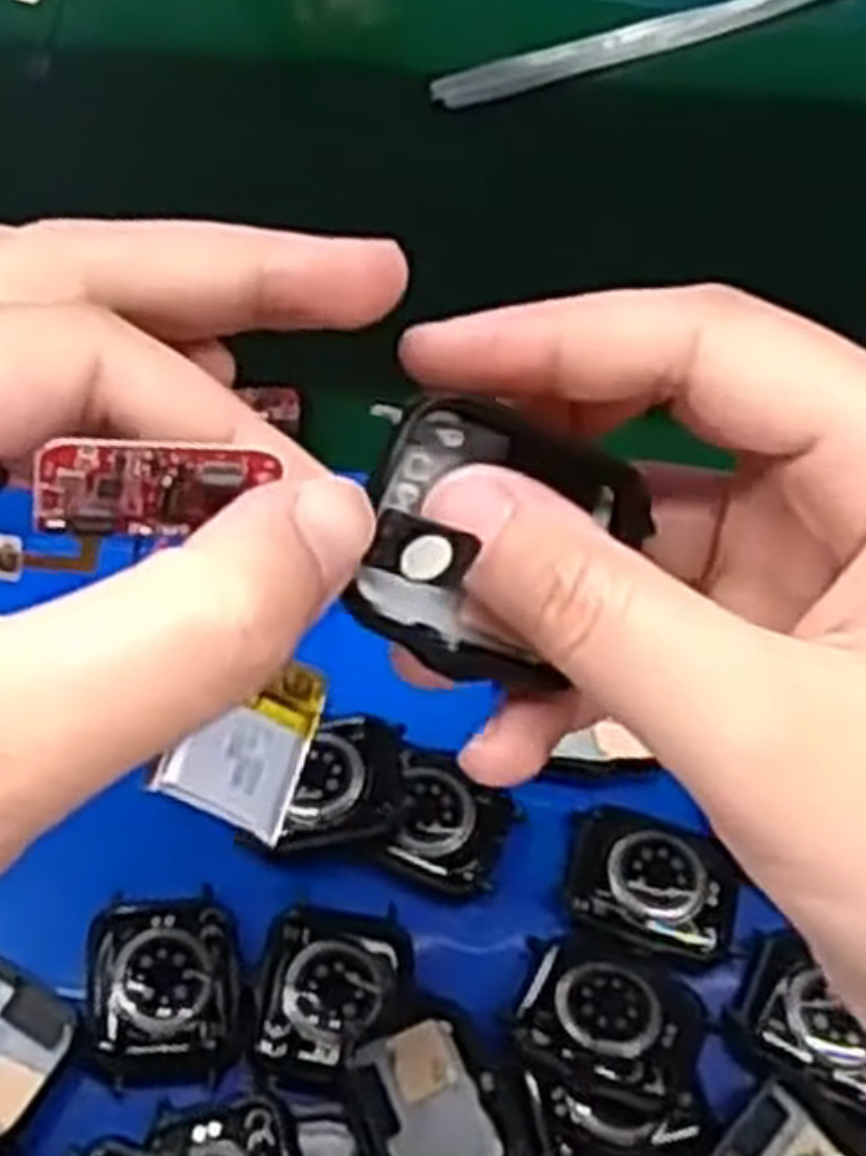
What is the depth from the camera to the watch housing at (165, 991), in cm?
33.8
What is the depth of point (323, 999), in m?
0.334
